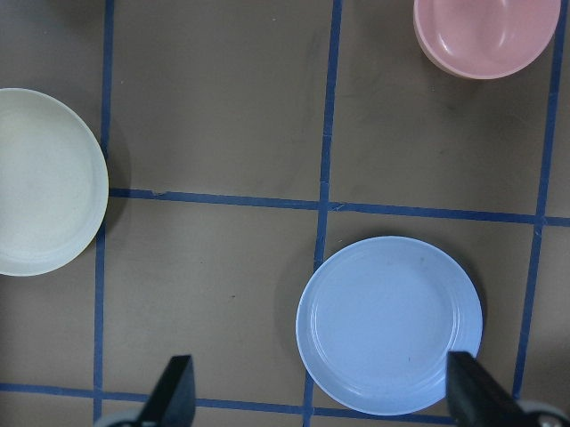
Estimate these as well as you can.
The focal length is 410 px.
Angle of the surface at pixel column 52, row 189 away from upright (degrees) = 89
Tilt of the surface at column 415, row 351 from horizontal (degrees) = 1
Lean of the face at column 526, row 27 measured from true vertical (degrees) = 36
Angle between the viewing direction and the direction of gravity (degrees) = 5
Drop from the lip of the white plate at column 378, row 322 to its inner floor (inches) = 0.7
